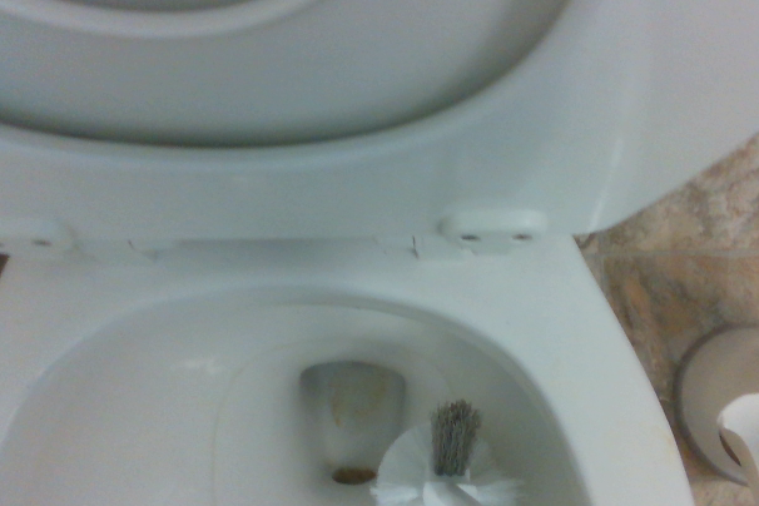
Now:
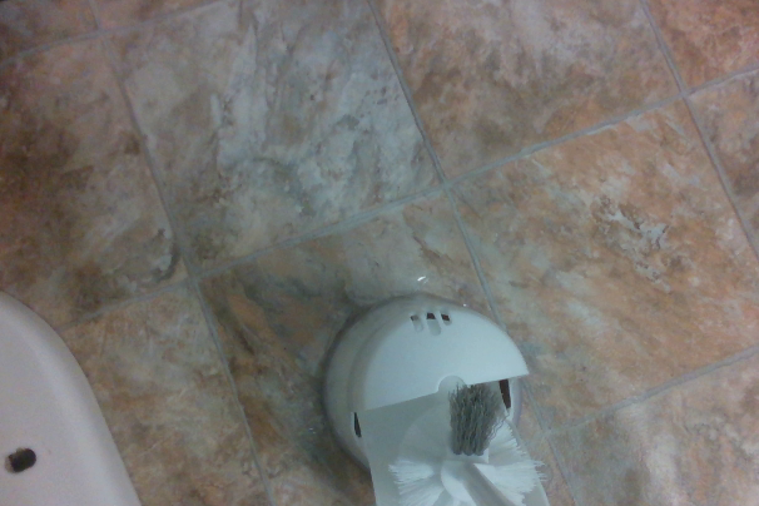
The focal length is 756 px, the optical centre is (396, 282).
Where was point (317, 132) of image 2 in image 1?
[733, 174]
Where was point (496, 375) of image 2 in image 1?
out of view
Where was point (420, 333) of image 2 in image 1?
out of view
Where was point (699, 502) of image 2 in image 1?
out of view
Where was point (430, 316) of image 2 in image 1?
out of view
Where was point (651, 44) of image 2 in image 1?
out of view
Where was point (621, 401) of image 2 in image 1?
out of view
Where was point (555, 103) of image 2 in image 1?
out of view
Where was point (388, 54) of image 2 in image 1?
out of view
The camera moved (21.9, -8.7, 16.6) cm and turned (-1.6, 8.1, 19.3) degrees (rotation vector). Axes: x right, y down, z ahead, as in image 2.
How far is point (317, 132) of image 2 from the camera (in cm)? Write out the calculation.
In image 1: (733, 174)
Lens distortion: small
With the camera's turn undone = (733, 174) rotated by (1.6, -8.1, -19.3) degrees = (560, 74)
Shift in x = 560 - 317 = 243 px
Pixels from centre = 560 - 396 = 164 px
Depth = (focal length * move right - pixels from centre * move ahead) / shift = (756 * 21.9 - 164 * 16.6) / 243 = (16556.4 - 2722.4) / 243 = 13834 / 243 = 56.9 cm
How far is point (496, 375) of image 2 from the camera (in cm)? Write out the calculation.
In image 1: out of view, so can't triangulate
Estimated depth ≈ 36.7 cm
